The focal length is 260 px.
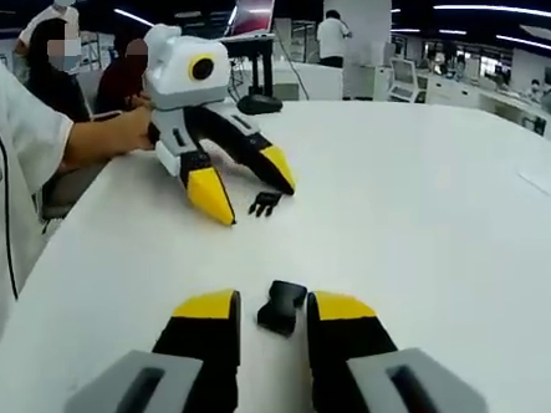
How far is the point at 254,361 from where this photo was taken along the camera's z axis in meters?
0.114

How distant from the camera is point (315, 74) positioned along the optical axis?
1.854 meters

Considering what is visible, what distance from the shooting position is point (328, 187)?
271mm

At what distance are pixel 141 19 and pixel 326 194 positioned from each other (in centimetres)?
655.3

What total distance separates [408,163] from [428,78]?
2.980 metres

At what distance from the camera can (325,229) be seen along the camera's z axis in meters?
0.210

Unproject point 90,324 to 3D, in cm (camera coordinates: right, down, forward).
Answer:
(-10.8, 7.3, 11.5)

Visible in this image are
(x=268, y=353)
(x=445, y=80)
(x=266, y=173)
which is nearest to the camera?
(x=268, y=353)

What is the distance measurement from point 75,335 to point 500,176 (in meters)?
0.514

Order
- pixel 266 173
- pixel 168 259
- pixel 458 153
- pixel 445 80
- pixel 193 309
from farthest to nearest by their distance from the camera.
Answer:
pixel 445 80
pixel 458 153
pixel 266 173
pixel 168 259
pixel 193 309

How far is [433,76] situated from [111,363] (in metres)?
3.313

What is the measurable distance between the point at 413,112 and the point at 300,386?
0.654 metres

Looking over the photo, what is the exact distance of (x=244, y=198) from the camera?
246 mm

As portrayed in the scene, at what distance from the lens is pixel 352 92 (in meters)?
4.360

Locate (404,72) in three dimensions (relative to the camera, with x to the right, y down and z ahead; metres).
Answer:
(1.599, -1.600, 2.615)

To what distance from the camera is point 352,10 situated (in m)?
3.619

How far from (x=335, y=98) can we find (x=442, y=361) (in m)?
2.153

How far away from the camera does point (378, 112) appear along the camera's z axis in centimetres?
53.1

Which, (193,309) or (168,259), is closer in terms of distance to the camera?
(193,309)

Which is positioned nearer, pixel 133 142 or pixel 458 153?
pixel 133 142

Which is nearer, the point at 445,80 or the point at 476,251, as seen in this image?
the point at 476,251

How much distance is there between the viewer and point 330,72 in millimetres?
1863

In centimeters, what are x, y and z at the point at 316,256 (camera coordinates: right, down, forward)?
(2.9, 3.6, 18.2)
